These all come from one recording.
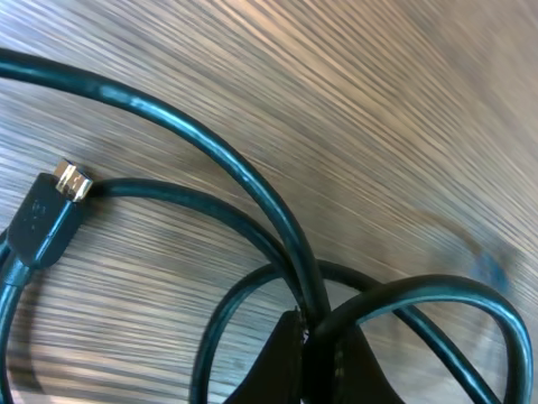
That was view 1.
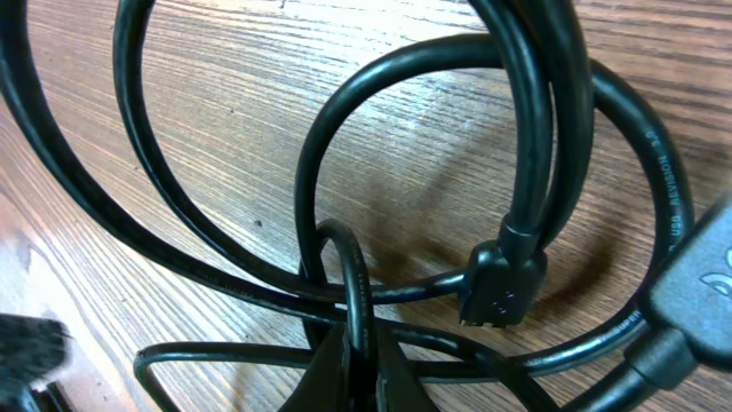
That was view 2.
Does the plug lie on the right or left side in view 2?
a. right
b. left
a
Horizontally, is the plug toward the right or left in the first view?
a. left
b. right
a
